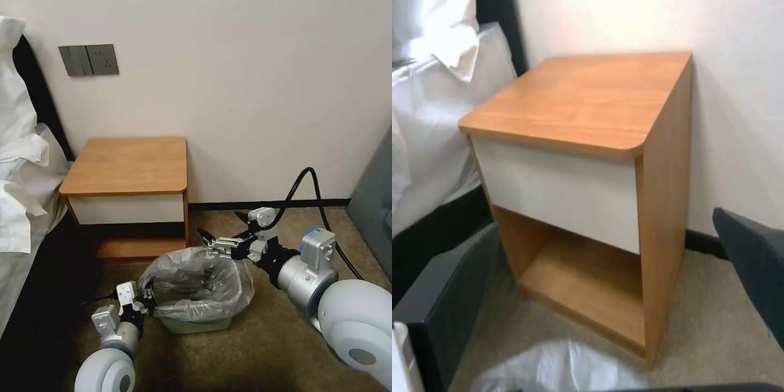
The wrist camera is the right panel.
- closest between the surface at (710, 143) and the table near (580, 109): the table near (580, 109)
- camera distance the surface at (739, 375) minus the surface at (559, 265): -18.0cm
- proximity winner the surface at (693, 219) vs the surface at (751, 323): the surface at (751, 323)
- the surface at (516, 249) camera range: 71.7cm
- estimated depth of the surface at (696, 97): 61.3cm
